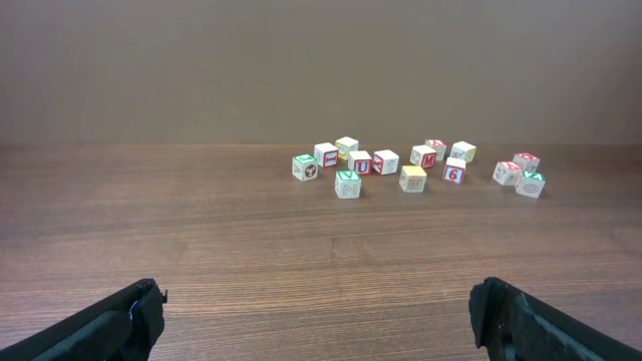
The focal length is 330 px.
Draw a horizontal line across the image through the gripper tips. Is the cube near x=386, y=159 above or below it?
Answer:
above
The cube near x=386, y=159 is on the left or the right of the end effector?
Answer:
right
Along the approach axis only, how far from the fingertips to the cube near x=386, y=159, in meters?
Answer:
0.418
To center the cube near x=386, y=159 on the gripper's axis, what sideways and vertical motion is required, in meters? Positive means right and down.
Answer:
[0.104, 0.128]
